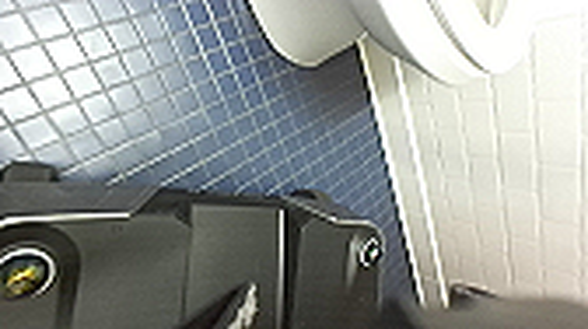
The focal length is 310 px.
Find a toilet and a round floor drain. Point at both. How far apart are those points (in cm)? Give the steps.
Toilet: pixel (460, 36), depth ≈ 42.8 cm
Round floor drain: pixel (26, 264), depth ≈ 30.6 cm
Offset in the image plane ≈ 56.5 cm
Depth offset = 42.8 - 30.6 = 12.2 cm
Total distance = √(offset in the image plane² + depth offset²) = √(56.5² + 12.2²) = 57.8 cm
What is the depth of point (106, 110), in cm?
59.3
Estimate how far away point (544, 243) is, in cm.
78.6
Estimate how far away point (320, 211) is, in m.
0.61
